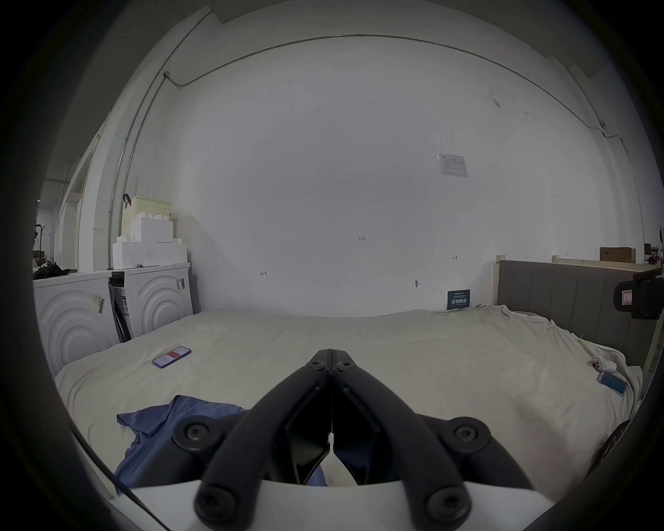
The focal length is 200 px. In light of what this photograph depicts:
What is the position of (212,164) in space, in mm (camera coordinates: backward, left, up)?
(-1253, 973, 820)

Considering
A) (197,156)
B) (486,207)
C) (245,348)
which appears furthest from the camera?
(197,156)

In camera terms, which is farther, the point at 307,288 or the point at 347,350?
the point at 307,288

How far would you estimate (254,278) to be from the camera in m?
1.261

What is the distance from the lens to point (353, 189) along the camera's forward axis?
115.5cm

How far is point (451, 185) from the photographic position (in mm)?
1081

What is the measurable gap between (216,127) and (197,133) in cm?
24.2

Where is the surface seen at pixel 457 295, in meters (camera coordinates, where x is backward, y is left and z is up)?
(-1.118, -0.823, -0.196)

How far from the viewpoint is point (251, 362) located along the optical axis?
584 mm

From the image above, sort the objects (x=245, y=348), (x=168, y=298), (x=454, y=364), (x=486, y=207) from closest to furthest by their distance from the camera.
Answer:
(x=454, y=364) < (x=245, y=348) < (x=168, y=298) < (x=486, y=207)

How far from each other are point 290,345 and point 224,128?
172.9 cm

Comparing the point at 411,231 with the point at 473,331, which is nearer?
the point at 473,331

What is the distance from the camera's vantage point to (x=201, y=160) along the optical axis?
4.147 feet

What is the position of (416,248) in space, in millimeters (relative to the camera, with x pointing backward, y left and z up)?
(-1137, -516, 107)

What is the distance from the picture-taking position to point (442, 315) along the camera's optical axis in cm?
97.4

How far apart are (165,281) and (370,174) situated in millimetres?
1494

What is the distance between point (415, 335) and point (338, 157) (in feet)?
3.681

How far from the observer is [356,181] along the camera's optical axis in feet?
3.771

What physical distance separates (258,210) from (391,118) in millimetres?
1141

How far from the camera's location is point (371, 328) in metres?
0.913

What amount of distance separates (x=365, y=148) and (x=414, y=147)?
34.0cm

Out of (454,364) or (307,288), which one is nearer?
(454,364)

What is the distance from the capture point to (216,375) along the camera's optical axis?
0.482m
